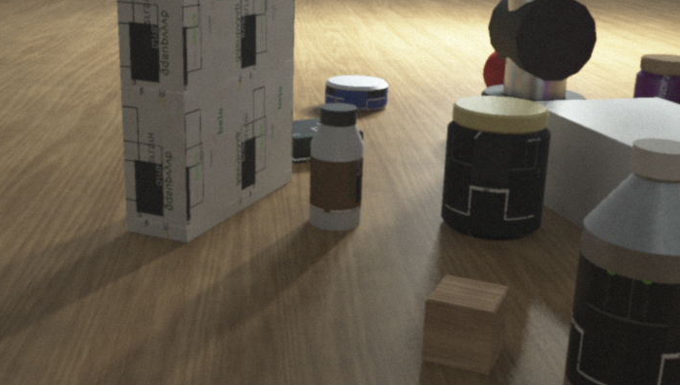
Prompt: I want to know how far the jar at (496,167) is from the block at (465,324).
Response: Approx. 21.3 cm

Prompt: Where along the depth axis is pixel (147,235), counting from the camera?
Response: Approx. 67.0 cm

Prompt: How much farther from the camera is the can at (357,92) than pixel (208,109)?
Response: Approx. 44.7 cm

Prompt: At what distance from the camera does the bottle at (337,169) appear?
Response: Approx. 67.8 cm

